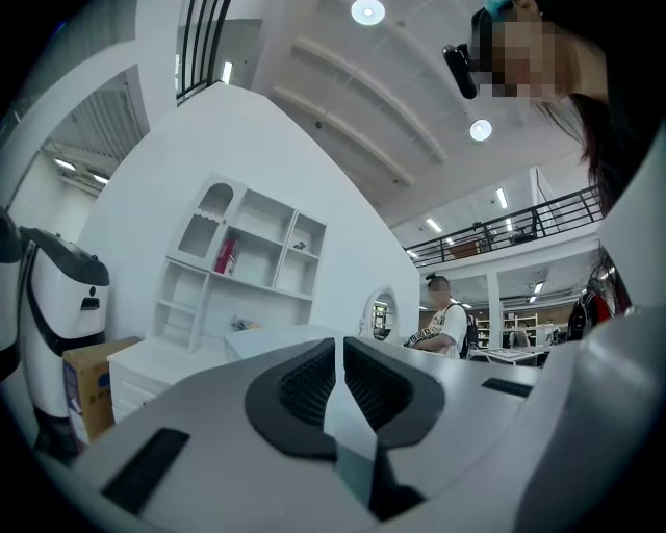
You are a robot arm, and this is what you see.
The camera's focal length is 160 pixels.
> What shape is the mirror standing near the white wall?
Oval
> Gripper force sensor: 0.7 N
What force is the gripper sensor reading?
The gripper force sensor reads 0.7 N.
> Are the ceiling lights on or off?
They are on
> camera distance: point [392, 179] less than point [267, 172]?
No.
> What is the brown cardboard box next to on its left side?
The cardboard box is next to a white and black robot-like machine.
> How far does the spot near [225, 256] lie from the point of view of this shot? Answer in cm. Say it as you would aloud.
Ninety-six centimetres.
